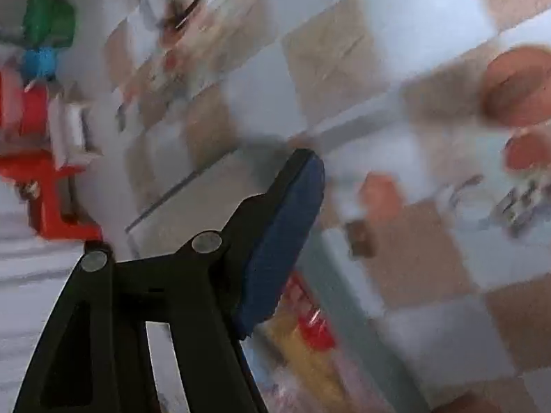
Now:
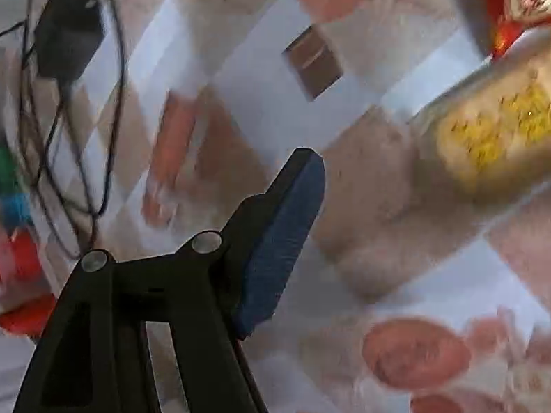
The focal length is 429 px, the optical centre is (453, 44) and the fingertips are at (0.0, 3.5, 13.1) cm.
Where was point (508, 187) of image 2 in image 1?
out of view
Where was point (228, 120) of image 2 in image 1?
out of view
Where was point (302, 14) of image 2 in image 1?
out of view
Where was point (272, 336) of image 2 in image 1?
[388, 70]
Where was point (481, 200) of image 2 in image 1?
out of view
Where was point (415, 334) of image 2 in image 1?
[535, 63]
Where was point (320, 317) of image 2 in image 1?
[456, 44]
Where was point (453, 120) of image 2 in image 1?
out of view
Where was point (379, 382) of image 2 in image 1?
[483, 118]
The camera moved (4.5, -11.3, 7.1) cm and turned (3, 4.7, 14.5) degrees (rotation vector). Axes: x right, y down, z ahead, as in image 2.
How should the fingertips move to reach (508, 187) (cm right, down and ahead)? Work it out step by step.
Same point in image 1: out of view, so can't triangulate
Estimated depth ≈ 13.8 cm
Right of the camera ≈ 1.8 cm
Down from the camera ≈ 4.8 cm
Offset = (right, down, depth) - fingertips = (1.8, 4.8, 13.8) - (0.0, 3.5, 13.1) = (1.8, 1.3, 0.7) cm
Between the fingers? maybe
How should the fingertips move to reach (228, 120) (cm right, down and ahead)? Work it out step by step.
Same point in image 1: out of view, so can't triangulate
Estimated depth ≈ 18.6 cm
Right of the camera ≈ -11.0 cm
Down from the camera ≈ 3.7 cm
Offset = (right, down, depth) - fingertips = (-11.0, 3.7, 18.6) - (0.0, 3.5, 13.1) = (-11.0, 0.2, 5.5) cm
Between the fingers? no
